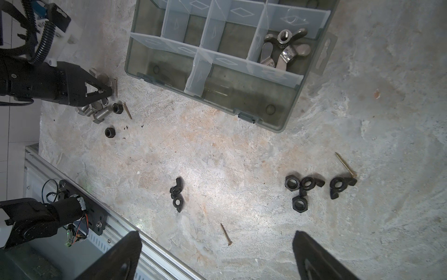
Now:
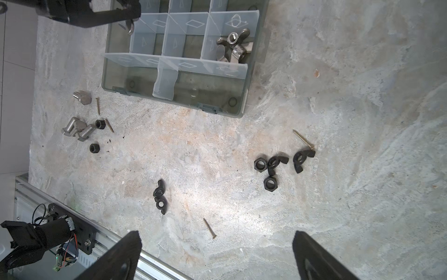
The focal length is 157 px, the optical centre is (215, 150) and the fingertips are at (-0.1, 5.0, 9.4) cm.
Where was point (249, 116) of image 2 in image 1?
[287, 128]
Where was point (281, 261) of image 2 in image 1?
[296, 278]
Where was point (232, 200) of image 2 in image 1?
[254, 211]
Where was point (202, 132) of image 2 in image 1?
[230, 137]
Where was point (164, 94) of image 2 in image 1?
[194, 90]
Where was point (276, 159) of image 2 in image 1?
[311, 181]
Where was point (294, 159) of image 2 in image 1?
[331, 184]
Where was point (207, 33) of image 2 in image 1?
[259, 29]
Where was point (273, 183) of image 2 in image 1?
[302, 204]
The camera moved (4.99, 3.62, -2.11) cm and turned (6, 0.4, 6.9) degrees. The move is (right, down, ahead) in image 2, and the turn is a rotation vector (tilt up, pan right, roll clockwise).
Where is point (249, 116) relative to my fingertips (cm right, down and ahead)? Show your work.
Match in image 1: (287, 128)
Lens distortion: small
Without the rotation = (287, 128) rotated by (-6, -0.4, -6.9) degrees = (283, 136)
Parallax in x = 283 - 249 = 34 px
Pixels from centre = 283 - 215 = 68 px
Depth = (focal length * move right - pixels from centre * move ahead) / parallax = (157 * 4.99 - 68 * (-2.11)) / 34 = (783.43 - (-143.48)) / 34 = 926.91 / 34 = 27.3 cm
Right of the camera ~ 5.8 cm
Down from the camera ~ -5.6 cm
From the fingertips = (right, down, depth) - fingertips = (5.8, -5.6, 27.3) - (-0.1, 5.0, 9.4) = (5.9, -10.6, 17.9) cm
Between the fingers? no
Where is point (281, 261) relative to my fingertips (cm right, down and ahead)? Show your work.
Match in image 1: (296, 278)
Lens distortion: small
Without the rotation = (296, 278) rotated by (-6, -0.4, -6.9) degrees = (319, 295)
Parallax in x = 319 - 281 = 38 px
Pixels from centre = 319 - 215 = 104 px
Depth = (focal length * move right - pixels from centre * move ahead) / parallax = (157 * 4.99 - 104 * (-2.11)) / 38 = (783.43 - (-219.44)) / 38 = 1002.87 / 38 = 26.4 cm
Right of the camera ~ 11.1 cm
Down from the camera ~ 17.4 cm
From the fingertips = (right, down, depth) - fingertips = (11.1, 17.4, 26.4) - (-0.1, 5.0, 9.4) = (11.2, 12.4, 17.0) cm
Between the fingers? no
